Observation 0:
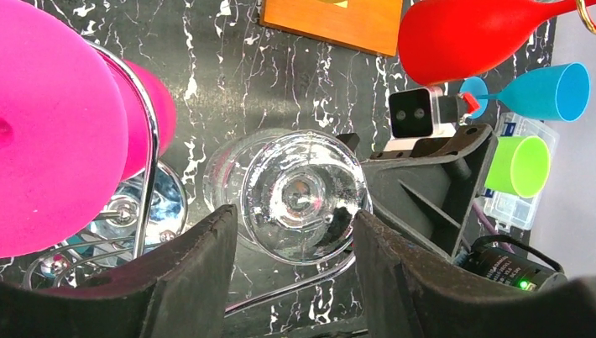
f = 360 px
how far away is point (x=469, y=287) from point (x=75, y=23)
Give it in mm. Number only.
458

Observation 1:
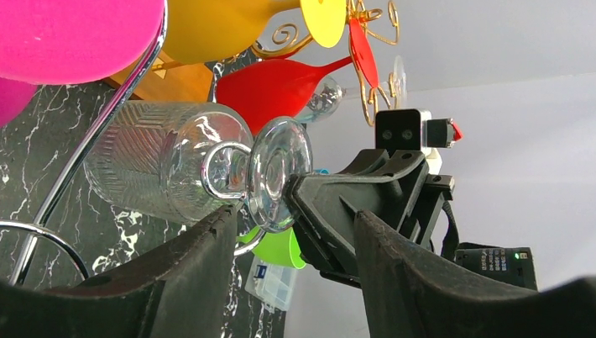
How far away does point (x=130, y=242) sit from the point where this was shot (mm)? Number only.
501

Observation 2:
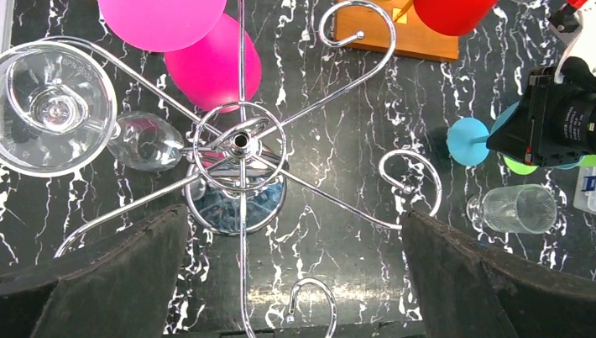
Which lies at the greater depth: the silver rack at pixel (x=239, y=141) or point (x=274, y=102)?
point (x=274, y=102)

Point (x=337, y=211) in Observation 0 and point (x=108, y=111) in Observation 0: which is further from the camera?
point (x=337, y=211) in Observation 0

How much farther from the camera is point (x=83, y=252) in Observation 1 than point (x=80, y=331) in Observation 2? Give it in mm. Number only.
364

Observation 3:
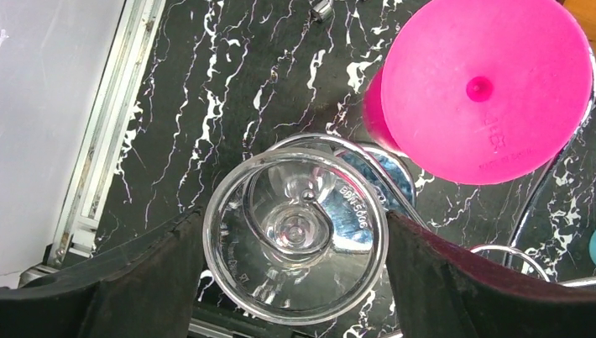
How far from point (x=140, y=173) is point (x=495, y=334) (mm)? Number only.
480

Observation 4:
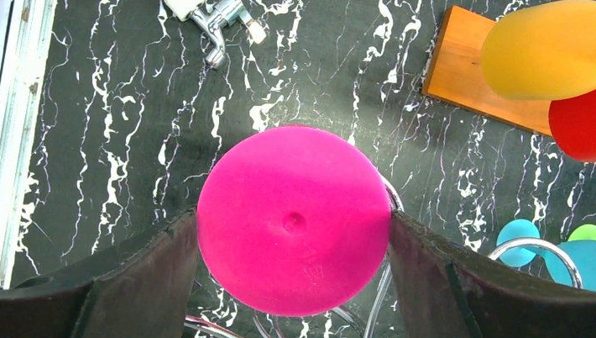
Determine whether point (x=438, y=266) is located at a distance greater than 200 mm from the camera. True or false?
False

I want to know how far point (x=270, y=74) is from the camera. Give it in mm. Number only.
467

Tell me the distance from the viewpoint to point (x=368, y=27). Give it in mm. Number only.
481

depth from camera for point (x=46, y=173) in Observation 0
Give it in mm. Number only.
110

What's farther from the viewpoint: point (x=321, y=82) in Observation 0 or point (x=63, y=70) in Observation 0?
point (x=321, y=82) in Observation 0

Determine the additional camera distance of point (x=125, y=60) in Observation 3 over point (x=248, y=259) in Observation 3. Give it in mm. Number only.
339

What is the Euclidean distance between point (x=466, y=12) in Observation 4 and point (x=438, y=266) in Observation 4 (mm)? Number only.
490

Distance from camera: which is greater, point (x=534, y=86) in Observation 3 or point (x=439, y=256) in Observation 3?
point (x=534, y=86) in Observation 3

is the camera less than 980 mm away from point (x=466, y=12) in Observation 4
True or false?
True

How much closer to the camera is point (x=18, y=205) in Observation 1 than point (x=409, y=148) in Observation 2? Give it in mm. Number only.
213

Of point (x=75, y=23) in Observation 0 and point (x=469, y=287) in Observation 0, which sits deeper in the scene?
point (x=75, y=23) in Observation 0

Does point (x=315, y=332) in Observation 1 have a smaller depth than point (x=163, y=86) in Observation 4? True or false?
False

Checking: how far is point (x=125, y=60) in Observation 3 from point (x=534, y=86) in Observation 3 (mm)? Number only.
483

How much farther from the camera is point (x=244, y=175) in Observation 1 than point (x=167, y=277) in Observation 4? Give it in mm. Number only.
64

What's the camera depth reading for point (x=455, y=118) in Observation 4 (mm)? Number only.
514

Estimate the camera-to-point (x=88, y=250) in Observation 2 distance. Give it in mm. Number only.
96

